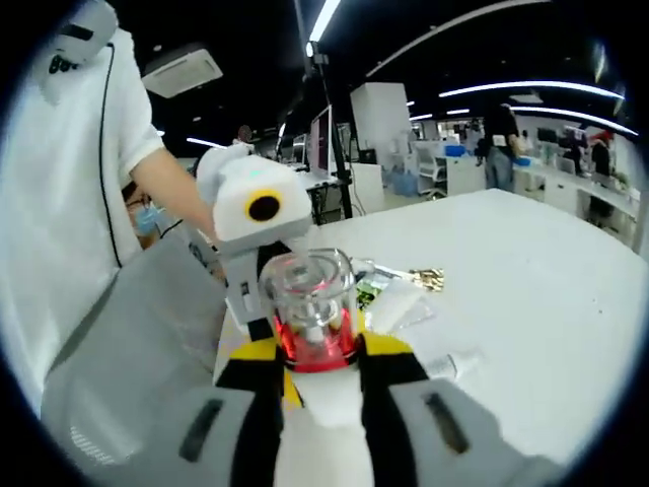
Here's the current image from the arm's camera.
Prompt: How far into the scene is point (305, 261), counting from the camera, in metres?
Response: 0.097m

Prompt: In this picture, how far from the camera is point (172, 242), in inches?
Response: 12.8in

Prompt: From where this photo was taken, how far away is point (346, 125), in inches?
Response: 185.7in

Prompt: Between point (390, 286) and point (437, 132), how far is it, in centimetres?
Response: 528.4cm

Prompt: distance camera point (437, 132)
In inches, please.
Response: 158.9in

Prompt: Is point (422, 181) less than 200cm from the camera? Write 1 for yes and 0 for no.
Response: 0

